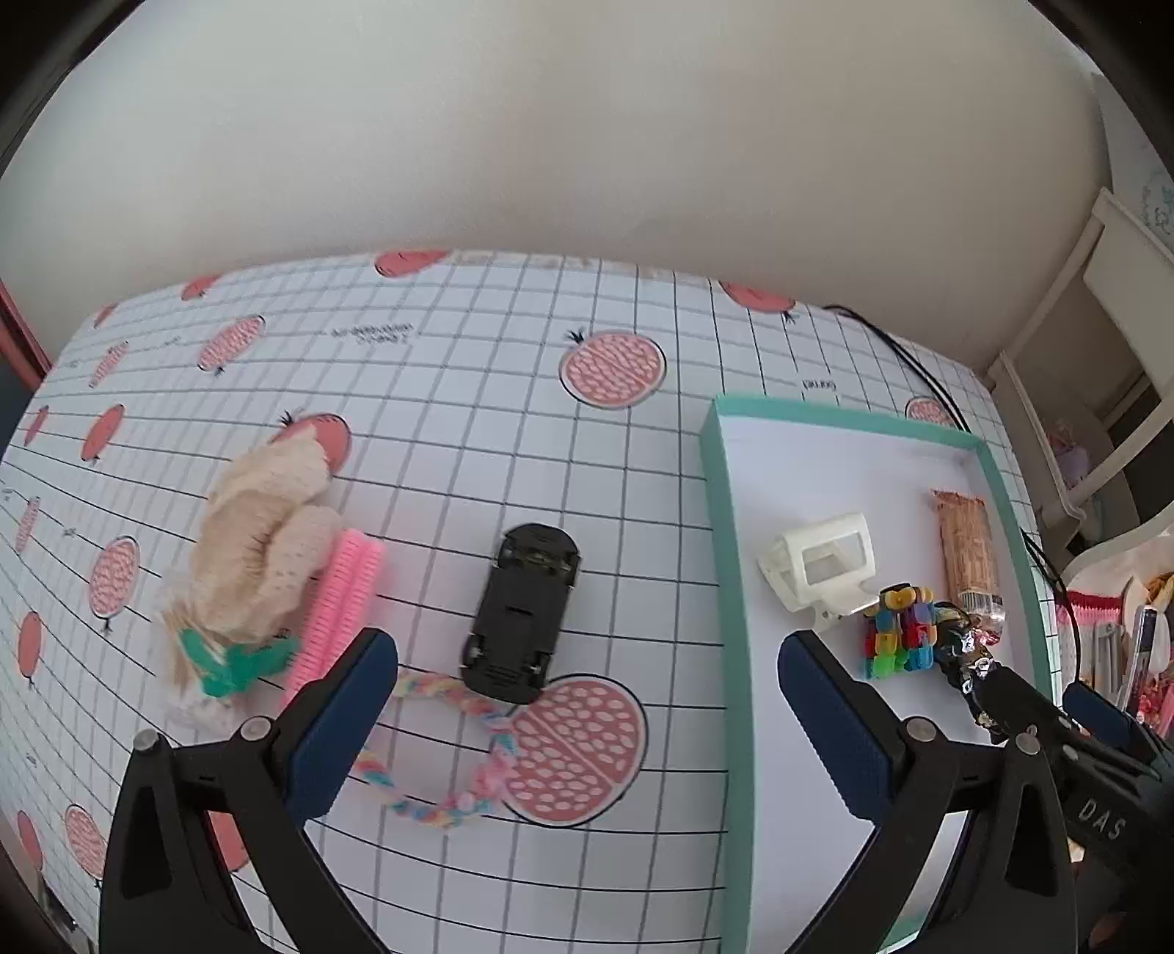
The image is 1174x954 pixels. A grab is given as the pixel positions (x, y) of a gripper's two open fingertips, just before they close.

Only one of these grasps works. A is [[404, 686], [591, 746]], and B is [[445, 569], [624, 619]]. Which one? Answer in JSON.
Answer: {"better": "B", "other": "slips"}

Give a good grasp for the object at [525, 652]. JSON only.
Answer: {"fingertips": [[463, 600], [588, 636]]}

